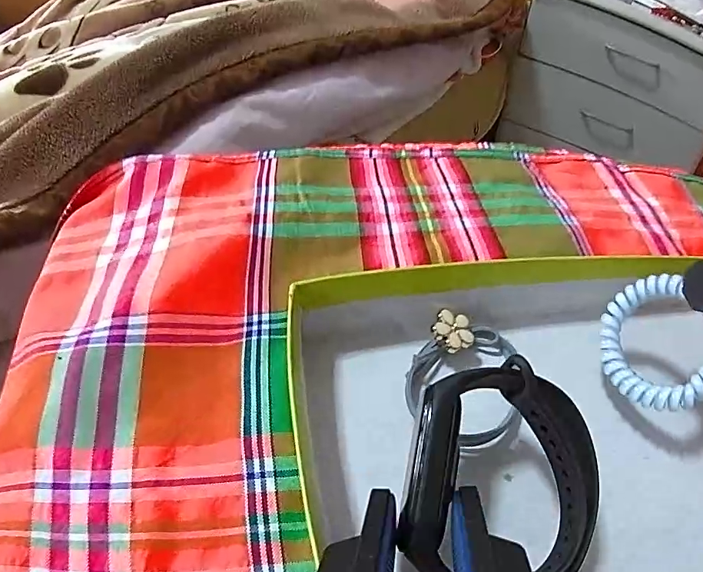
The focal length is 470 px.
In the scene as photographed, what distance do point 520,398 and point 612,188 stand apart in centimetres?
20.9

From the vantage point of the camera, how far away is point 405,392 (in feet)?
0.54

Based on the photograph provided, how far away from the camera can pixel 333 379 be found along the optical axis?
171 mm

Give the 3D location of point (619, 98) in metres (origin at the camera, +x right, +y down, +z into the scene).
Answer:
(0.455, -0.364, 0.706)

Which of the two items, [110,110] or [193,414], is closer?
[193,414]

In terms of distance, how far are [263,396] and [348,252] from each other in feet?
0.27

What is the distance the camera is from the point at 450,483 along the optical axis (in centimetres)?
10.8

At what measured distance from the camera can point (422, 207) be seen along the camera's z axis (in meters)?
0.24

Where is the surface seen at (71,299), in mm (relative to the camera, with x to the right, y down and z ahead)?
(-134, 0, 197)

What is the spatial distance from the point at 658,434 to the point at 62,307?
0.879 ft

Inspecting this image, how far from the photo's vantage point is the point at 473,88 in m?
0.75

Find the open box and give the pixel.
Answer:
(306, 390)

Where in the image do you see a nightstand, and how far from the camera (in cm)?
(621,75), 68.0 cm

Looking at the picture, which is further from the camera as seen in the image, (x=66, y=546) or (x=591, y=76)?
(x=591, y=76)

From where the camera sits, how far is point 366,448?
0.15m

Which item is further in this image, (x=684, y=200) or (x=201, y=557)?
(x=684, y=200)

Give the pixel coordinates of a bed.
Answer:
[121, 44]

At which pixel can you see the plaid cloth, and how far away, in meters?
[137, 390], 0.164 meters

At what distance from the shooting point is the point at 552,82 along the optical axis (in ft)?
2.49

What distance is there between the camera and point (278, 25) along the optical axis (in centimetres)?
45.6

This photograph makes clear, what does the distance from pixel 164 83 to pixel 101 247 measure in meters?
0.23
